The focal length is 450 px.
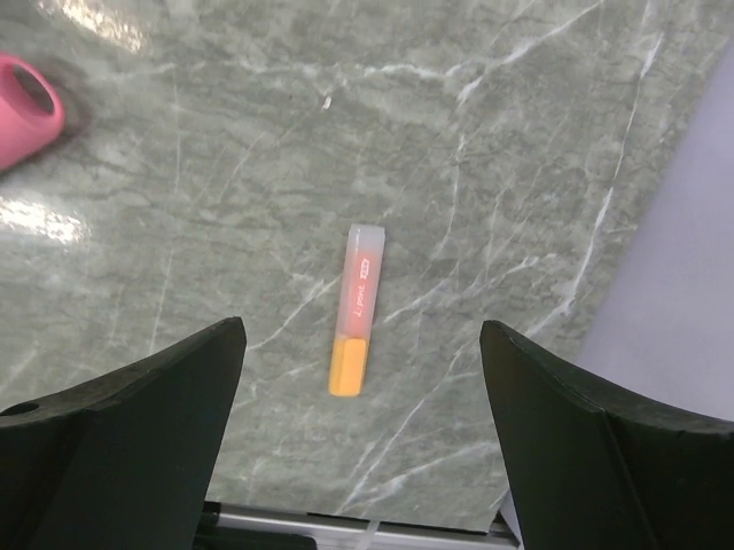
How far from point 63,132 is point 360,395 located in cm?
24.0

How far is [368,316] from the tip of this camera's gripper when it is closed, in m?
0.147

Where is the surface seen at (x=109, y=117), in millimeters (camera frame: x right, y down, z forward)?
(-140, -82, 236)

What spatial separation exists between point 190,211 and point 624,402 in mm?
242

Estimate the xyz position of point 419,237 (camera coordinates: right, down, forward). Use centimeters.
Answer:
(2.9, -2.3, 30.4)

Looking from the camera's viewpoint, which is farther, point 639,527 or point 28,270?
point 28,270

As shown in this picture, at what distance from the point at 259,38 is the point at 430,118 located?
4.33 inches

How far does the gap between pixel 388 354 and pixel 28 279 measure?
0.726 ft

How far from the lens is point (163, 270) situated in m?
0.265

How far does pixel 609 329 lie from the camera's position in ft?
1.215

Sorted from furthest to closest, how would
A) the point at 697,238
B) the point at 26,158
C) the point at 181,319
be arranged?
1. the point at 697,238
2. the point at 181,319
3. the point at 26,158

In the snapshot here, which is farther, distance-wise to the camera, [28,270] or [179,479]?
[28,270]

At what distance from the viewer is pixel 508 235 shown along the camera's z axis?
323 millimetres

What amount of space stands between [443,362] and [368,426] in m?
0.073

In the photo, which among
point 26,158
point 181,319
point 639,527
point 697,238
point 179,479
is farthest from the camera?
point 697,238

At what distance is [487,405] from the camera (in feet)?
1.182

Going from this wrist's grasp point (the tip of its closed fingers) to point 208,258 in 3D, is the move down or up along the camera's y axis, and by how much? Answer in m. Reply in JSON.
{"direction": "up", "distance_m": 0.027}

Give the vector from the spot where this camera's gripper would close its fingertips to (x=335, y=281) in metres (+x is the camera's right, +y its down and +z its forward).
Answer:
(-0.021, -0.013, 0.147)

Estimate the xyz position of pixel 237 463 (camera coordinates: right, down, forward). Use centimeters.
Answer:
(-9.6, 13.3, 31.3)

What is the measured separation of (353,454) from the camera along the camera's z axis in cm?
33.8

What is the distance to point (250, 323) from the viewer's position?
288 mm

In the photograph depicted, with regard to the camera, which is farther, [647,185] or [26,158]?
[647,185]

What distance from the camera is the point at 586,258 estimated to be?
0.348 metres

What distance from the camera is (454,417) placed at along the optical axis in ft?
1.164

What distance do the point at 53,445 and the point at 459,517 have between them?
392mm

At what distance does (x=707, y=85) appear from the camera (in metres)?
0.336

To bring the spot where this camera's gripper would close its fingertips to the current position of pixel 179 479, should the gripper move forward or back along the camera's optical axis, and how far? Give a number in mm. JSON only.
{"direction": "back", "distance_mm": 48}
